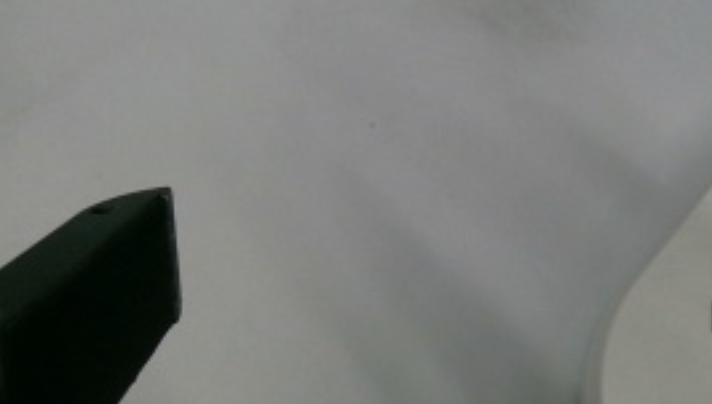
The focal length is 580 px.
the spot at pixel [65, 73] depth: 25.6 cm
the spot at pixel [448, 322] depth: 18.6 cm
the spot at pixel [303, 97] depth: 22.9 cm
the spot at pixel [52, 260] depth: 7.0 cm
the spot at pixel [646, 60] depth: 20.9 cm
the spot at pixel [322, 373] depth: 18.7 cm
